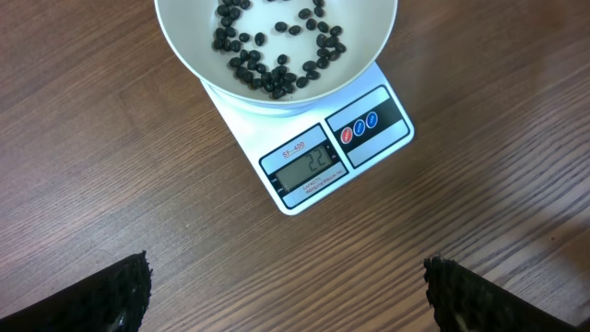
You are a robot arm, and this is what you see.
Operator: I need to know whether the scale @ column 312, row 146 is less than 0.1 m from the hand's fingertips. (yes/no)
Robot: no
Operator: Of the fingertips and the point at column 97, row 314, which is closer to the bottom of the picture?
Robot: the point at column 97, row 314
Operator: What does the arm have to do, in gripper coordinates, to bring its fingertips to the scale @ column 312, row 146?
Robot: 0.015 m right, 0.034 m down, 0.189 m forward
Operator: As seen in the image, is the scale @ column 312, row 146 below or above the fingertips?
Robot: above
